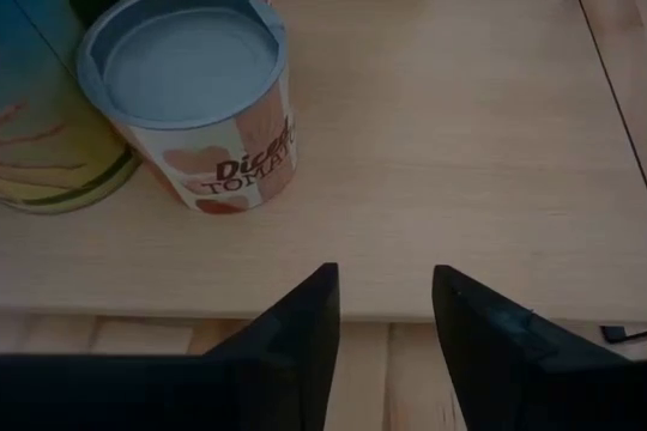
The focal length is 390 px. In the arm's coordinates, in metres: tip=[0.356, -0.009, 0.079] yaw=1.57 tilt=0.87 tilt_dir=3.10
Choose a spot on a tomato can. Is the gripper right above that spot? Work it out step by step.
Tomato can: at (194, 109)
Going straight down, the gripper lands at: (371, 349)
Offset right in the picture ≈ -0.064 m
Offset up in the picture ≈ 0.055 m
Picture right, in the arm's axes = (cos(yaw), sin(yaw)) = (cos(1.57), sin(1.57)) = (0.001, 1.000)
Picture up, in the arm's axes = (-sin(yaw), cos(yaw)) = (-1.000, 0.001)
Move = offset right · picture right + offset up · picture up = -0.064 · (0.001, 1.000) + 0.055 · (-1.000, 0.001) = (-0.055, -0.064) m
Goal = tip + move = (0.356, -0.009) + (-0.055, -0.064) = (0.301, -0.073) m
Length of the move = √((-0.055)² + (-0.064)²) = 0.084 m
Lined up (within 0.02 m)? 0.084 ≥ 0.02, so no
